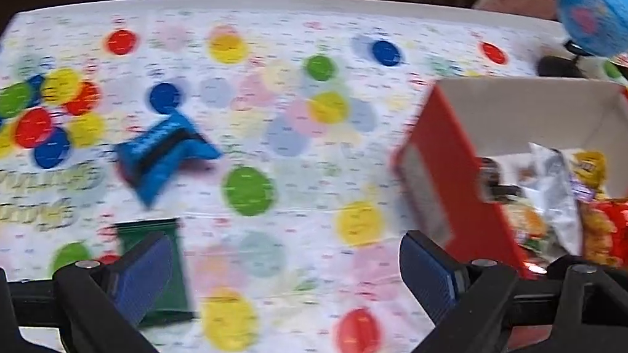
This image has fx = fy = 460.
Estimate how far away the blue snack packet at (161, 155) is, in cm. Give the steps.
Actual size ≈ 7.5 cm
Opposite edges: (126, 181), (196, 130)
Size in pixels = √((196 - 126)² + (181 - 130)²) = 87 px
Depth = focal length × actual size / size in pixels = 460 × 7.5 / 87 = 39.7 cm
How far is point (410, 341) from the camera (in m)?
0.316
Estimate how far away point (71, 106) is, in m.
0.432
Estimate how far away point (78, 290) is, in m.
0.083
